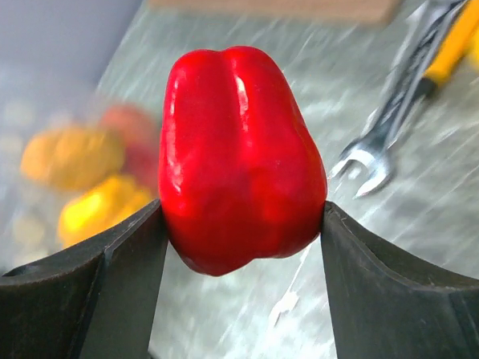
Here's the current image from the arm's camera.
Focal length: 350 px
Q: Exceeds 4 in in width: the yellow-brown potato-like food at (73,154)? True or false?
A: False
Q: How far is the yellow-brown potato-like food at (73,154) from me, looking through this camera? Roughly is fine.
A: ~0.31 m
